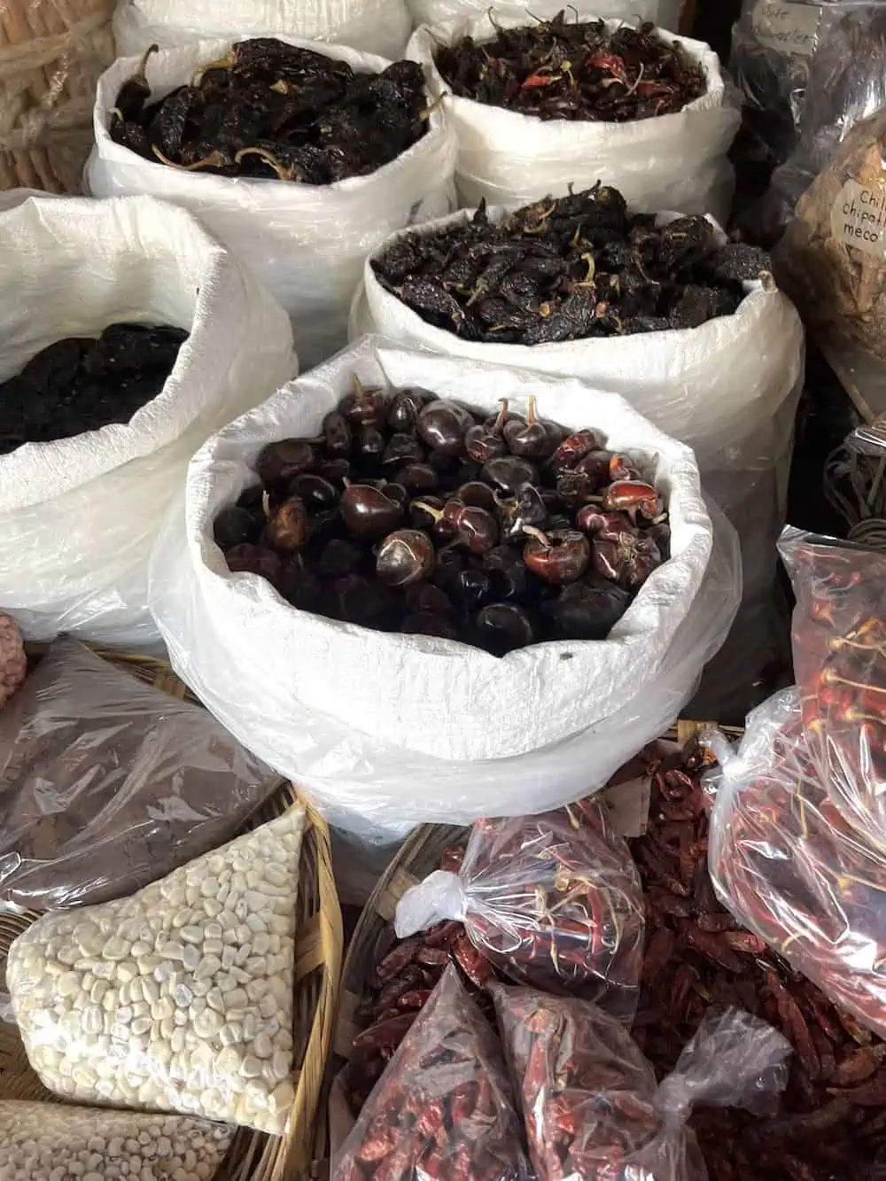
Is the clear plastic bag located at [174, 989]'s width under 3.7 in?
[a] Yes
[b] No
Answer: b
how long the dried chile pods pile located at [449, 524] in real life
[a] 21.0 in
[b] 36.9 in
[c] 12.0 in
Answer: c
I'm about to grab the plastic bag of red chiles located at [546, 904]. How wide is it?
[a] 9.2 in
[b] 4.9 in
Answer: b
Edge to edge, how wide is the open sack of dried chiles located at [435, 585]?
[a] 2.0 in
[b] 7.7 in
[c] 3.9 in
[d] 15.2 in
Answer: d
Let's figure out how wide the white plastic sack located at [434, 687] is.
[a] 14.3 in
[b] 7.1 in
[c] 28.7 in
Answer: a
